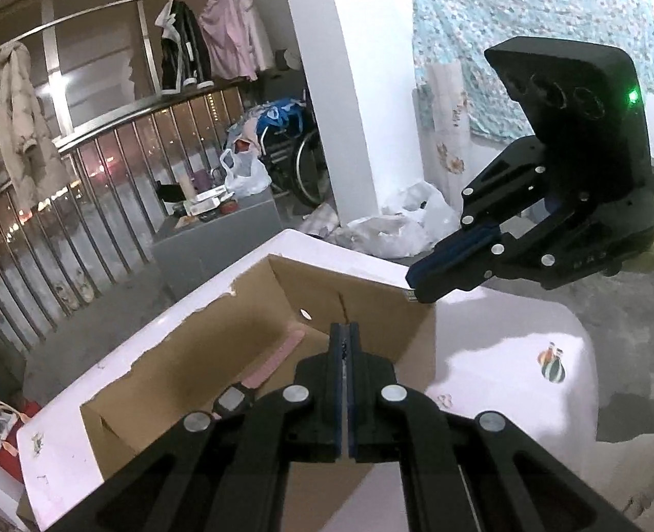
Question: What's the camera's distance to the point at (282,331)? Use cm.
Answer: 42.5 cm

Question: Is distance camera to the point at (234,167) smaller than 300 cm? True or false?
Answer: true

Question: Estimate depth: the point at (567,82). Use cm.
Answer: 9.3 cm

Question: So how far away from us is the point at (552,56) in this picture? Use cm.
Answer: 8.8 cm

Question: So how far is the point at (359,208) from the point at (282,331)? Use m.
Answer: 1.194 m

